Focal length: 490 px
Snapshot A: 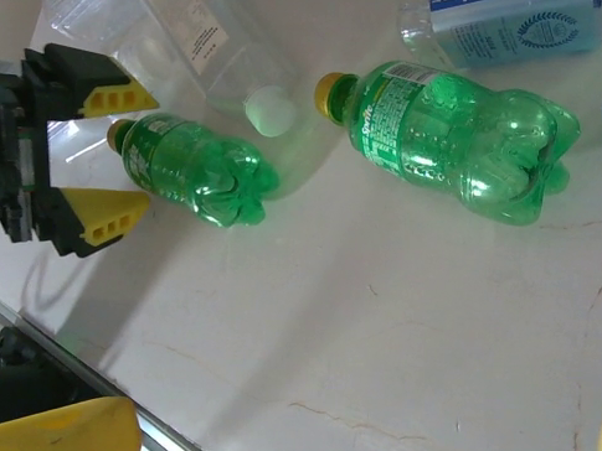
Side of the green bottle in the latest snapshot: right.
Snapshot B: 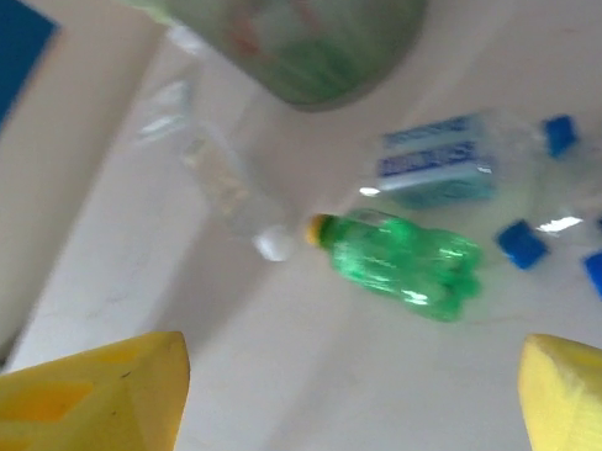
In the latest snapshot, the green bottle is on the right.
